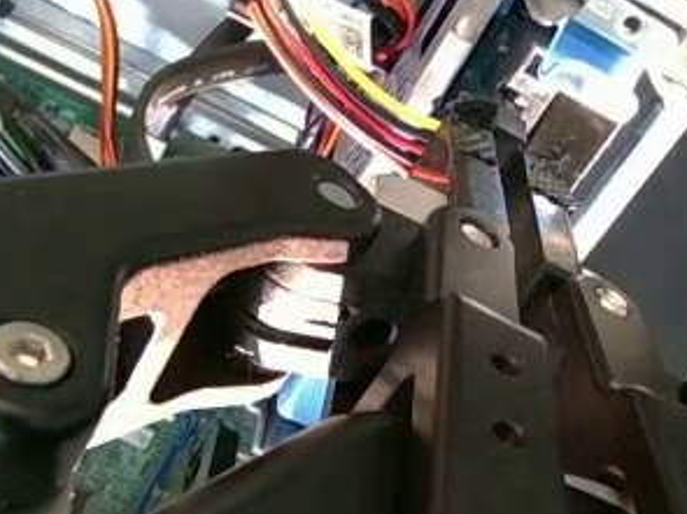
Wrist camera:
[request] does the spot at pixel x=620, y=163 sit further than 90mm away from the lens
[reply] yes
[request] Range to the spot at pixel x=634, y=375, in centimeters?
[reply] Estimated at 11.0cm.
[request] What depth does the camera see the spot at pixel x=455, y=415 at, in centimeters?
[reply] Depth: 8.0cm.
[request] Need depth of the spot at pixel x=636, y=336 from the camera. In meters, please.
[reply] About 0.119m.
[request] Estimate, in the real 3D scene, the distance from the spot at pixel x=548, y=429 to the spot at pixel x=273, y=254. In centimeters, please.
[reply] I'd say 3.6cm.
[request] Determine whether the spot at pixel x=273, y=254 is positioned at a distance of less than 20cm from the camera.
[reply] yes
